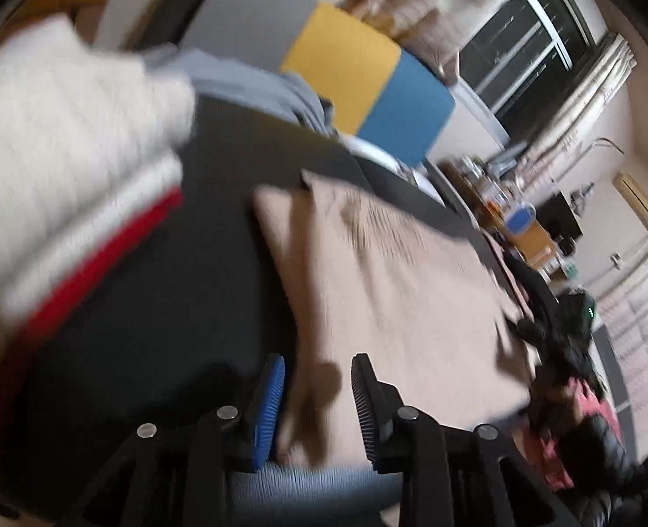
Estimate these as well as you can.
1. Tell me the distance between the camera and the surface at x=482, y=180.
137.4cm
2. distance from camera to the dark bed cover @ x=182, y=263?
16.5cm
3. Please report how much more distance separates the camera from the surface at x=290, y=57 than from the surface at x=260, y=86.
10.7cm
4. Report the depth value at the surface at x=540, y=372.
25.2cm
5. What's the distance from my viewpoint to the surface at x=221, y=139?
29.0cm
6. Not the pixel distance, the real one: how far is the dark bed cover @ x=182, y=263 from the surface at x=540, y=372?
41.4cm
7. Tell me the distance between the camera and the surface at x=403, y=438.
6.7cm
